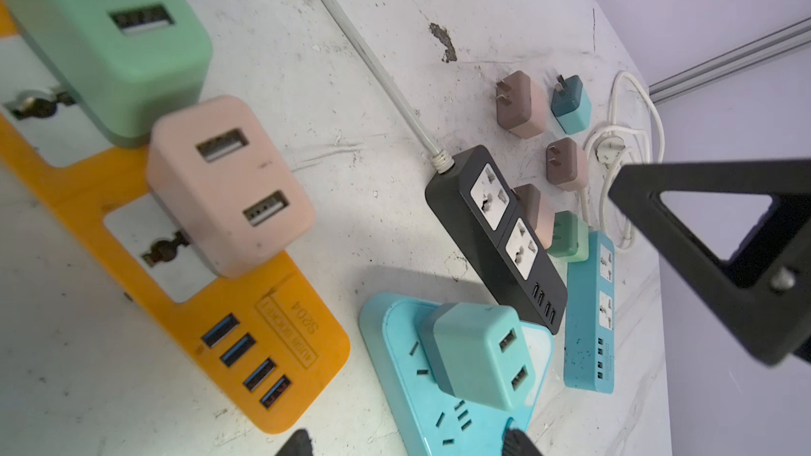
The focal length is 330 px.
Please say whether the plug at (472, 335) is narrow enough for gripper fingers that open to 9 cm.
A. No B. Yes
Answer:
B
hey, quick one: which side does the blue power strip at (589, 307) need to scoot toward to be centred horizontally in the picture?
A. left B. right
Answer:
A
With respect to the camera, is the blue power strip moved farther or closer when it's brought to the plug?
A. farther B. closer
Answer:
B
